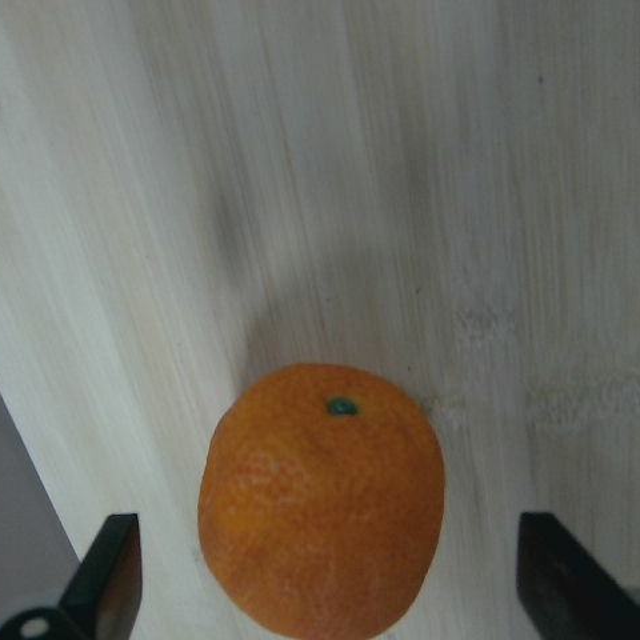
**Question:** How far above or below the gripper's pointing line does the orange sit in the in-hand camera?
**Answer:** up by 10 millimeters

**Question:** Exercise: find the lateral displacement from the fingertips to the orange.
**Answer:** right by 4 millimeters

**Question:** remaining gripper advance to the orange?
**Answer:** 11 millimeters

